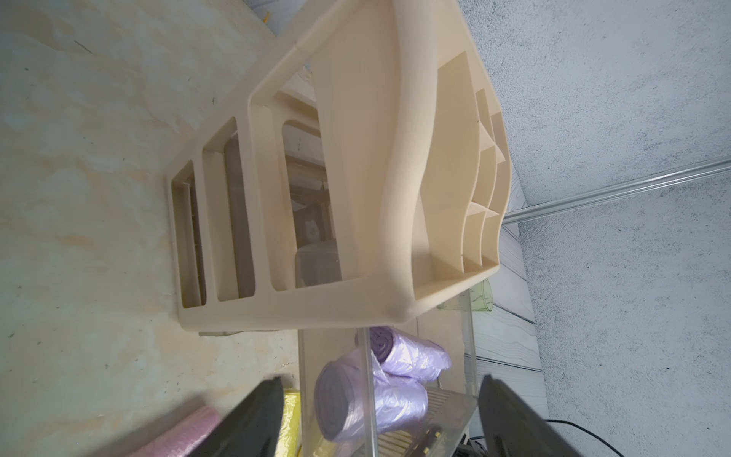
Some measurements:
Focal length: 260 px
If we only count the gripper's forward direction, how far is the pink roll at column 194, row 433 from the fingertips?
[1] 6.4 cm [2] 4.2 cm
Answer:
[1]
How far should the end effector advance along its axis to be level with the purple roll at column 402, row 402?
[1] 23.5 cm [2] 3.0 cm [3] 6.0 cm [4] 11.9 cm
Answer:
[3]
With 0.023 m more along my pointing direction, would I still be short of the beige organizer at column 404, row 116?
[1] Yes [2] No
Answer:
[1]
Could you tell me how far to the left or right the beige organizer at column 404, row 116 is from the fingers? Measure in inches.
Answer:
0.5 in right
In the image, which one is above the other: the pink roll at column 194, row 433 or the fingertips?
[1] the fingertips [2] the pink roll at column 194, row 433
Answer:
[1]
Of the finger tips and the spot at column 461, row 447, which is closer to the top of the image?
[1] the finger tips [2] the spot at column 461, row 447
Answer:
[1]
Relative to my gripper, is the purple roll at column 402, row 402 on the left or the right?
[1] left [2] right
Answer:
[2]
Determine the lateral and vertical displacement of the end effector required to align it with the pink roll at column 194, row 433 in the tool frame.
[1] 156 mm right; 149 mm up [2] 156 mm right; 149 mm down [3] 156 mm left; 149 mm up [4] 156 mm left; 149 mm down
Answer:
[4]
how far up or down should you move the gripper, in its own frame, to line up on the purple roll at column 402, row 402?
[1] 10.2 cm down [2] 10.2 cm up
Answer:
[1]
